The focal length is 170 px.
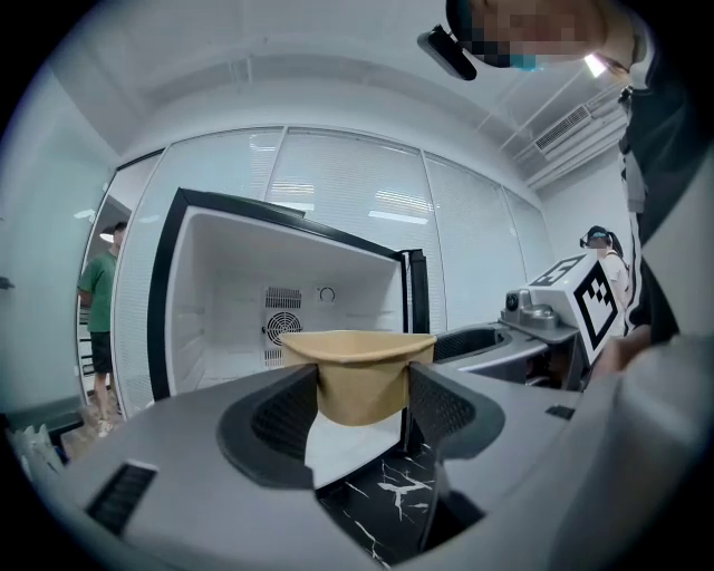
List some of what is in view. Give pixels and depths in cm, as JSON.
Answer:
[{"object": "container", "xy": [359, 374], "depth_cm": 8.4}, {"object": "empty fridge", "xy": [279, 291], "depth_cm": 39.6}]

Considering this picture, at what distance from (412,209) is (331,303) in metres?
0.87

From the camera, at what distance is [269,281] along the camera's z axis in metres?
0.38

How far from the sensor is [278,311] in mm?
387

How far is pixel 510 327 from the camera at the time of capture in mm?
134

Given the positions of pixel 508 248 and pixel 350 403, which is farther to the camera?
pixel 508 248

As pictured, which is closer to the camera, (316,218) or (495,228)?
(316,218)

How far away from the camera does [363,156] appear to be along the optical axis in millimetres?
1010

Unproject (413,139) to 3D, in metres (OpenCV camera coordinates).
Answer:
(0.450, -1.235, 1.139)

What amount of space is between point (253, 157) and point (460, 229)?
1509mm

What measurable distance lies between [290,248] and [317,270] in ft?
0.39

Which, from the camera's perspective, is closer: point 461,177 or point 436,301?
point 436,301

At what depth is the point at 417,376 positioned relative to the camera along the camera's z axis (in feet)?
0.27

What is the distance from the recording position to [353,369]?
0.08m

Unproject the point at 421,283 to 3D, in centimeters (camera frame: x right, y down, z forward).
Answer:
(13.2, -0.2, 35.5)

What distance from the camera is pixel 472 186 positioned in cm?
122.8

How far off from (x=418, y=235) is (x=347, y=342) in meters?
0.98

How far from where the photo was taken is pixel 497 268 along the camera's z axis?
114.2 cm
